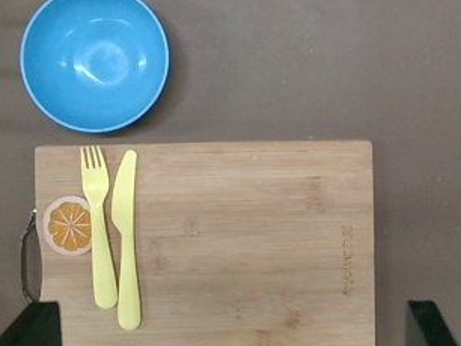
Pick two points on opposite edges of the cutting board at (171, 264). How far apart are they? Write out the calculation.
Physical span ≈ 32.5 cm
Endpoints: (41, 267), (374, 260)
Apparent span = √((374 − 41)² + (267 − 260)²) = 333 px
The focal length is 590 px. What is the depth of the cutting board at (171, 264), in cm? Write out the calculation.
Distance from the camera = focal length × physical span / apparent span = 590 × 32.5 / 333 = 57.6 cm
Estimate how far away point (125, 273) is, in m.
0.564
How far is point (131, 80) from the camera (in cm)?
56.9
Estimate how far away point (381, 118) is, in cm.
58.6
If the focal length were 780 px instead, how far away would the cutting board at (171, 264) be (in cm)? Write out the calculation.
Distance from the camera = focal length × physical span / apparent span = 780 × 32.5 / 333 = 76.1 cm
